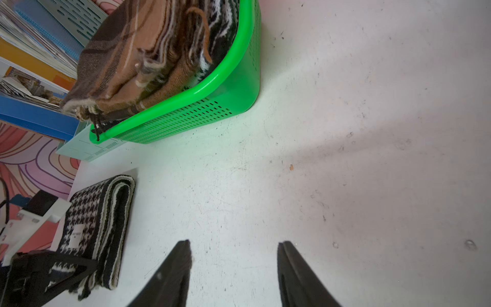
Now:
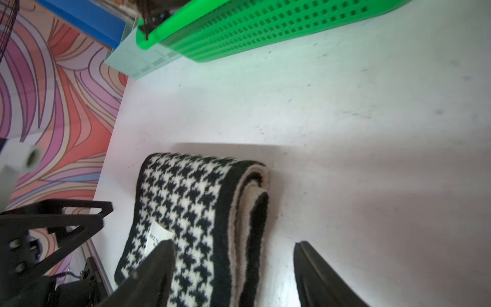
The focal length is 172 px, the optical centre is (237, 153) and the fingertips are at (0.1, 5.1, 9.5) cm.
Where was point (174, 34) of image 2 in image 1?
[121, 132]
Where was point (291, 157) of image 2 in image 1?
[211, 203]
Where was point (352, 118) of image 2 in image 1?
[238, 171]
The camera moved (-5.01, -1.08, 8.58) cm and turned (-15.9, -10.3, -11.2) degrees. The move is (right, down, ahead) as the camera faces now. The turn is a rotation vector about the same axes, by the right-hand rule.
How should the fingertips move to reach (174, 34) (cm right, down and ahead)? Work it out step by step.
Match in image 1: (121, 132)
Lens distortion: small, but non-square pixels can throw off triangulation
Estimated depth ≈ 21.3 cm
Right of the camera ≈ -7.9 cm
Down from the camera ≈ -13.8 cm
Offset = (right, down, depth) - fingertips = (-7.9, -13.8, 21.3) - (0.1, 5.1, 9.5) = (-8.0, -18.9, 11.8) cm
Is that point where the fingertips would close? no
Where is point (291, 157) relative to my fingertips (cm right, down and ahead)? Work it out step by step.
Match in image 1: (211, 203)
Lens distortion: small
Corrected for the turn = (211, 203) rotated by (15.9, 10.3, 11.2) degrees = (238, 151)
Disparity in x = 238 - 291 = -53 px
Pixels from centre = 238 - 237 = 1 px
Depth = (focal length · move right - pixels from centre · move ahead) / disparity = (172 · (-5.01) - 1 · 8.58) / (-53) = (-861.72 - 8.58) / (-53) = -870.3 / (-53) = 16.4 cm
Right of the camera = (x - centre x) · depth / focal length = (291 - 237) · 16.4 / 172 = 5.1 cm
Down from the camera = (y - centre y) · depth / focal length = (157 - 153) · 16.4 / 172 = 0.4 cm
Offset = (right, down, depth) - fingertips = (5.1, 0.4, 16.4) - (0.1, 5.1, 9.5) = (5.0, -4.7, 6.9) cm
Is that point where the fingertips would close? no
